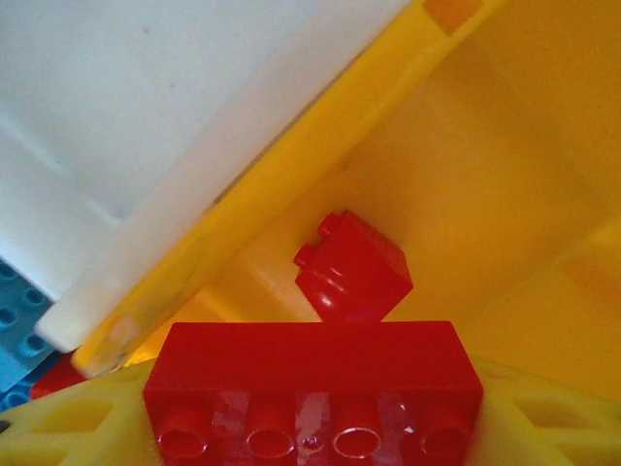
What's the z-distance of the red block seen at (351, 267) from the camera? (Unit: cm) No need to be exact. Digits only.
13
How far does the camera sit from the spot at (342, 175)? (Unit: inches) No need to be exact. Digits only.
6
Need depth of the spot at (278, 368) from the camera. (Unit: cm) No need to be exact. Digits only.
7
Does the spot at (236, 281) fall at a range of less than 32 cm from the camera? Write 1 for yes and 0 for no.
1
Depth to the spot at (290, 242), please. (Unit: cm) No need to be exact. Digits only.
16
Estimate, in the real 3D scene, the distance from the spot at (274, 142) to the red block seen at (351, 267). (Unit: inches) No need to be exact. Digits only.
3
